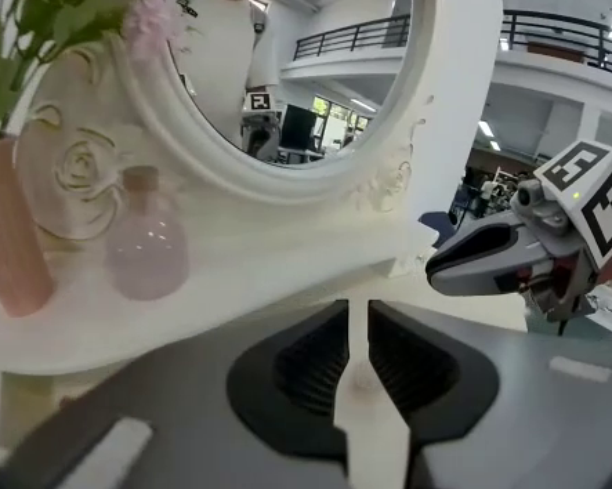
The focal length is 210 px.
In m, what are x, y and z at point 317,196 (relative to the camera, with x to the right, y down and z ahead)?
(0.016, -0.073, 0.316)

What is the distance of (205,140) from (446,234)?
97.1 centimetres

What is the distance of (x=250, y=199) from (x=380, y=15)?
5064mm

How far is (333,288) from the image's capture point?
37.6 centimetres

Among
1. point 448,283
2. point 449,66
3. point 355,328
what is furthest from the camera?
point 449,66

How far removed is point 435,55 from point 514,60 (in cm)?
301.1

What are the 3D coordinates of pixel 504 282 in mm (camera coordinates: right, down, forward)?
(155, 39, 122)

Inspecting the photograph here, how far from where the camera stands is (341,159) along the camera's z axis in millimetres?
341

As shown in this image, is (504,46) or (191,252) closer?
(191,252)

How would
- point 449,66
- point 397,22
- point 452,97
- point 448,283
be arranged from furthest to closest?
point 397,22, point 452,97, point 449,66, point 448,283

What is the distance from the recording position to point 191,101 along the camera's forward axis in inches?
6.54

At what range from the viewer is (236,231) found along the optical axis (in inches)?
11.43

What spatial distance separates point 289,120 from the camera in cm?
208.4

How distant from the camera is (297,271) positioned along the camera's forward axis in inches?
10.06

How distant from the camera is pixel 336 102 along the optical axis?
4032mm

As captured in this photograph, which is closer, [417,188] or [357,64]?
[417,188]

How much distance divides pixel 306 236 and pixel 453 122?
0.634 meters

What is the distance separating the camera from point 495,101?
2012 millimetres

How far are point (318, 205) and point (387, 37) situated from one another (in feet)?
15.037

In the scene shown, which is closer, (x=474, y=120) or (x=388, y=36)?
(x=474, y=120)

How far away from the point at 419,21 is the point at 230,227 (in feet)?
1.803

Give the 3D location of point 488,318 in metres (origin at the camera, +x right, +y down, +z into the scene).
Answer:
(0.350, 0.168, 0.317)

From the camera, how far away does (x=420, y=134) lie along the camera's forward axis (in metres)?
0.394
